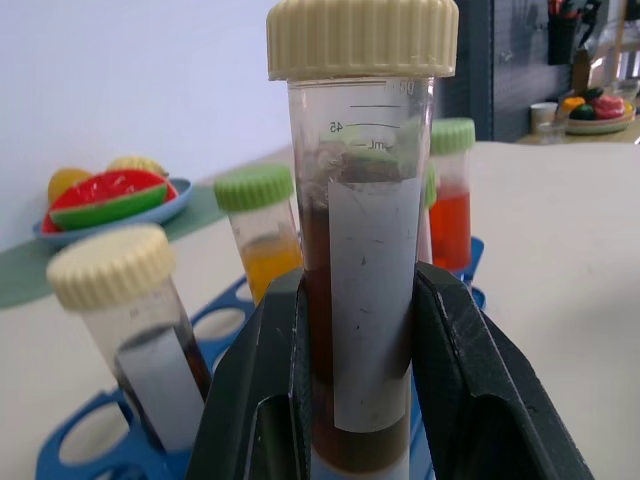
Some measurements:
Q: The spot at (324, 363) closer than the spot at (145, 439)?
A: Yes.
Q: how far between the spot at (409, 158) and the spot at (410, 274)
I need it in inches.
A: 0.9
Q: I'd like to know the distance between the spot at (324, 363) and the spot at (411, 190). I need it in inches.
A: 1.6
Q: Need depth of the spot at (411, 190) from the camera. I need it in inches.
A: 2.9
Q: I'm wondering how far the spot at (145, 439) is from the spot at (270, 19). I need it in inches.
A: 6.0
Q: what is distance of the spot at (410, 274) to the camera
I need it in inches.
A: 3.2
